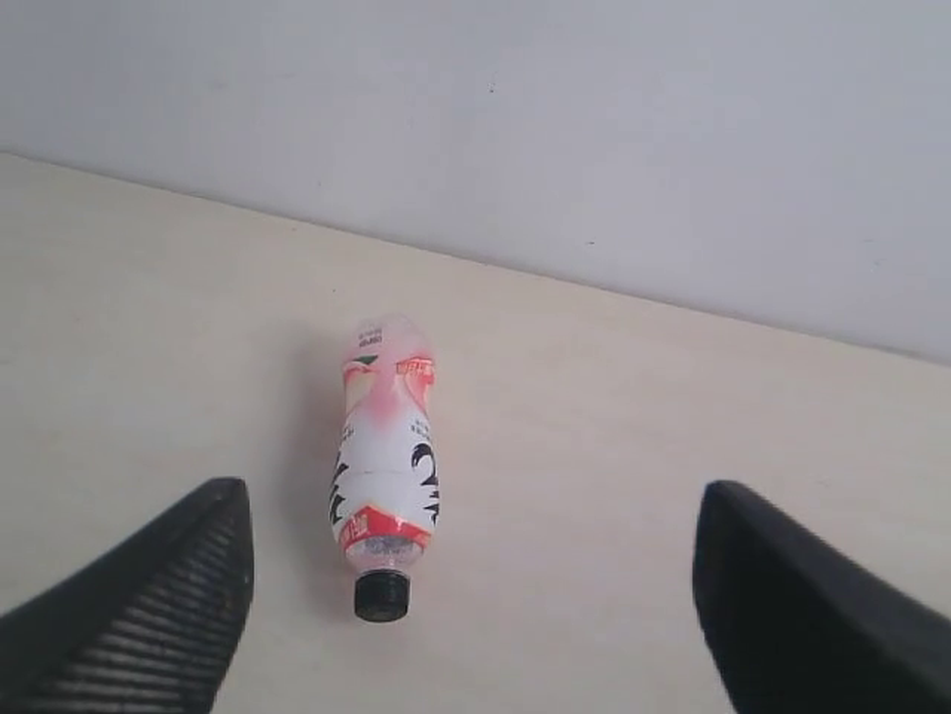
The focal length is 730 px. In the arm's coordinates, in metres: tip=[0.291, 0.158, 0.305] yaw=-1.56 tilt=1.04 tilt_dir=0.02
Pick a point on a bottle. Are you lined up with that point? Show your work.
Bottle: at (388, 463)
Where the gripper would land if lowered straight down: below the picture
Error right in the picture ≈ -0.050 m
Error up in the picture ≈ 0.166 m
Picture right, in the arm's axes = (cos(yaw), sin(yaw)) = (cos(-1.56), sin(-1.56)) = (0.011, -1.000)
Picture up, in the arm's axes = (-sin(yaw), cos(yaw)) = (1.000, 0.011)
Move = error right × picture right + error up × picture up = -0.050 × (0.011, -1.000) + 0.166 × (1.000, 0.011) = (0.165, 0.052) m
Target = tip + move = (0.291, 0.158) + (0.165, 0.052) = (0.456, 0.210) m
Distance to move = √(0.165² + 0.052²) = 0.173 m
Lined up (within 0.02 m)? 0.173 ≥ 0.02, so no
